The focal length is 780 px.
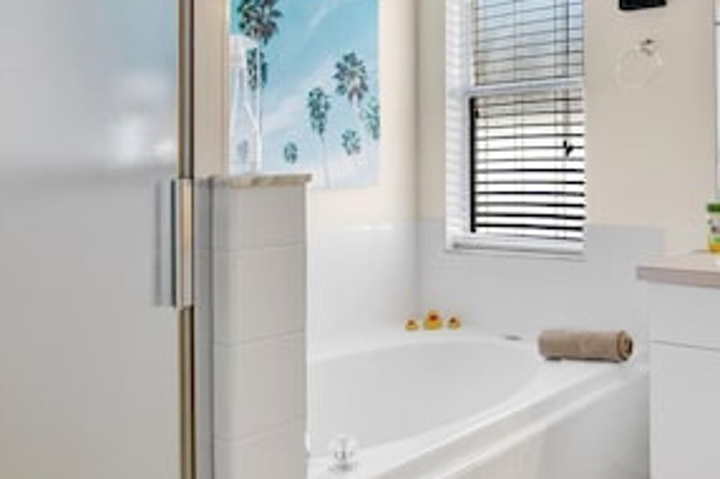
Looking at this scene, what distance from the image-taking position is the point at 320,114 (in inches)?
118

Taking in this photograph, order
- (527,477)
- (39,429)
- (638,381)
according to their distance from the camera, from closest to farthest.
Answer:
(39,429)
(527,477)
(638,381)

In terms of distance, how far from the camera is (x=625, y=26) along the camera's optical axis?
2718 mm

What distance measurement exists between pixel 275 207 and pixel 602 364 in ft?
5.20

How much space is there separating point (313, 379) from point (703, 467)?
1.38m

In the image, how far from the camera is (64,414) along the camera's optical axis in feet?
3.80

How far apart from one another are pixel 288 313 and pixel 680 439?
1.19m

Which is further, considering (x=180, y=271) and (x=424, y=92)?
(x=424, y=92)

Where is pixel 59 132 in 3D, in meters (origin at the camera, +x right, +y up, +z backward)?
(-0.38, 0.14, -1.12)

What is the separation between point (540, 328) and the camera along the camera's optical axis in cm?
305

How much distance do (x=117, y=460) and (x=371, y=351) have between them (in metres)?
1.84

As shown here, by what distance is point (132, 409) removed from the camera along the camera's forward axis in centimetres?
125

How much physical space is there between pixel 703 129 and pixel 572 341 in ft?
2.86

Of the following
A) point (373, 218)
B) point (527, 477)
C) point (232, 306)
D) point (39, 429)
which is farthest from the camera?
point (373, 218)

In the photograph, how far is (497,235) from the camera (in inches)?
130

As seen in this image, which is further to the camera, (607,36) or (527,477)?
(607,36)

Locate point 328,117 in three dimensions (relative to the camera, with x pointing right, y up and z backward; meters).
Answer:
(-0.10, 0.47, -3.03)

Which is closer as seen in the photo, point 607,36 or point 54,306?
point 54,306

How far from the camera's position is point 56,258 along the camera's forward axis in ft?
3.73

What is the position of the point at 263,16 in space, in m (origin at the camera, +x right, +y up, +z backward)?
(-0.32, 0.79, -2.82)

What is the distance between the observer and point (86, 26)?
1139mm

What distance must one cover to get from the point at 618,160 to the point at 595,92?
28 centimetres

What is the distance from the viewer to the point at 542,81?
305 cm
